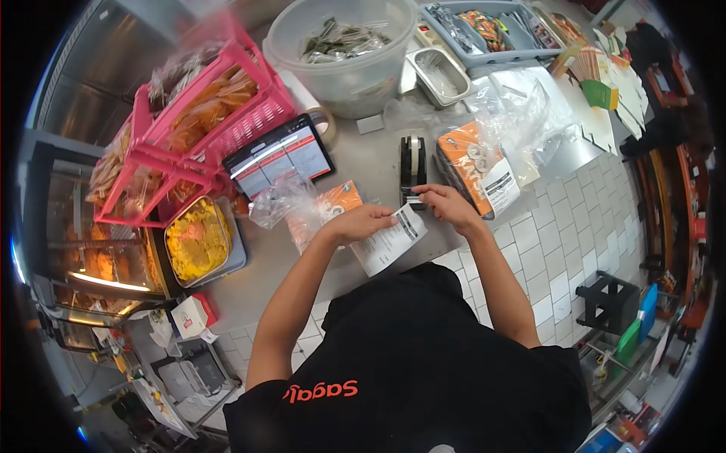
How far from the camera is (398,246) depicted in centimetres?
44.9

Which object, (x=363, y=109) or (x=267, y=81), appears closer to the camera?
(x=267, y=81)

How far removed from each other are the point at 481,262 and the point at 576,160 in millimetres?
578

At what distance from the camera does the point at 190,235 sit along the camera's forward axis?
0.551 metres

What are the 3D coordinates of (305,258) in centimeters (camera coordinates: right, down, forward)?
(-10.6, 6.1, 37.5)

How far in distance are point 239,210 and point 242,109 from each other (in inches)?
12.06

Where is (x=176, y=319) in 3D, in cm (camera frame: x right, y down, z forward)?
(-67.0, 34.2, 54.5)

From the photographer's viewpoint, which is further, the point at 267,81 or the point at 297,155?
the point at 297,155

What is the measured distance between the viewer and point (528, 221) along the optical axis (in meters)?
1.301

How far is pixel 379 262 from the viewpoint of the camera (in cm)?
44.1

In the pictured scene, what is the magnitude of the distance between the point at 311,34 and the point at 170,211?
76.8 centimetres

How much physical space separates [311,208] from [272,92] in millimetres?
264

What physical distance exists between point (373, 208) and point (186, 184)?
590mm

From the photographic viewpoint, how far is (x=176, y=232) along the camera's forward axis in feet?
1.818

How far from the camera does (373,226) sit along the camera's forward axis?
1.333ft

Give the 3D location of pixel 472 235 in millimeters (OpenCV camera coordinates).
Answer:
(188, 25, 394)

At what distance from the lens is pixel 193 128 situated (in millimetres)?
376

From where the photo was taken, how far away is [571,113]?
0.447 meters

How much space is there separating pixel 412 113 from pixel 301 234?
0.367 metres

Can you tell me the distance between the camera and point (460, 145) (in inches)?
16.32
